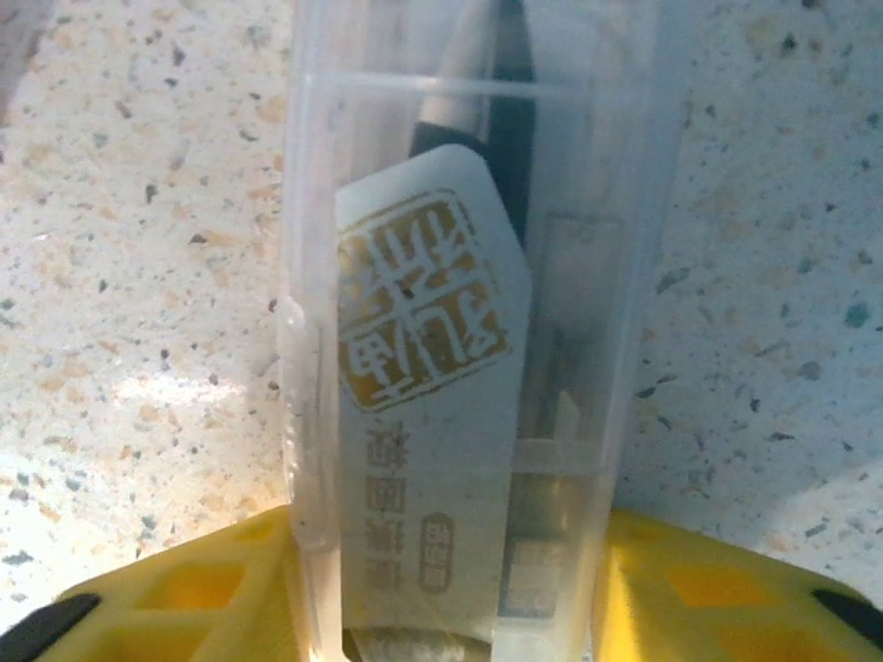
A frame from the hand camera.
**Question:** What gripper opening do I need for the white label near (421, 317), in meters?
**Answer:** 0.023 meters.

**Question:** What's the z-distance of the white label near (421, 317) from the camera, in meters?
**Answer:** 0.065 meters.

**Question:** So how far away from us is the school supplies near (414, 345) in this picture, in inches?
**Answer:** 2.6 inches.

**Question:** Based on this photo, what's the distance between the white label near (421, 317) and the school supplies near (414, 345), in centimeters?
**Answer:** 0.3 centimeters.

